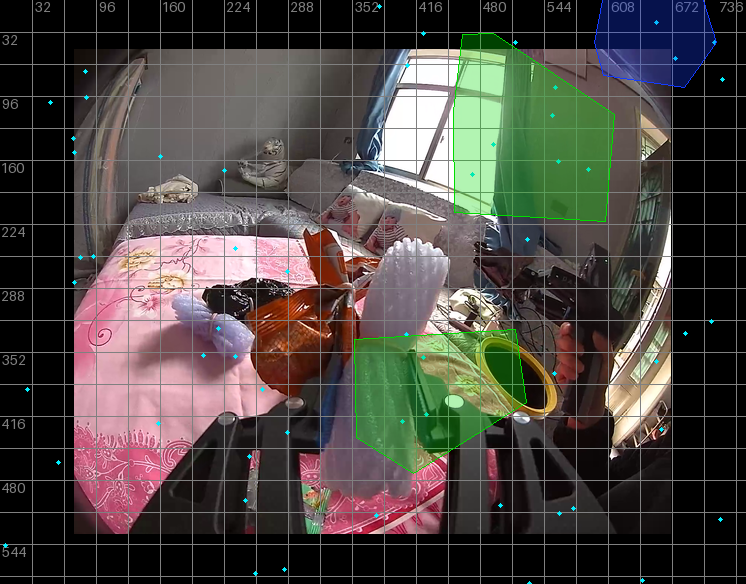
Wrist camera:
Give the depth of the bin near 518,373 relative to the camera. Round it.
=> 0.56 m
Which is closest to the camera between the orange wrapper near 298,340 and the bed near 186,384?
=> the orange wrapper
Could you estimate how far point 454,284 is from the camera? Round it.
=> 1.26 m
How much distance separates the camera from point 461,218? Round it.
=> 1.28 m
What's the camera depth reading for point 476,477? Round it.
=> 0.04 m
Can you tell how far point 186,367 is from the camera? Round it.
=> 0.19 m
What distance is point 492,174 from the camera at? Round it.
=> 1.47 m
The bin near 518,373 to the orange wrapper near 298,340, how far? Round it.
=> 0.67 m
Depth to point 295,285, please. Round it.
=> 0.43 m
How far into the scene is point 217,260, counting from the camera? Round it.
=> 0.40 m
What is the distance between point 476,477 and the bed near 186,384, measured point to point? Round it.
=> 0.27 m
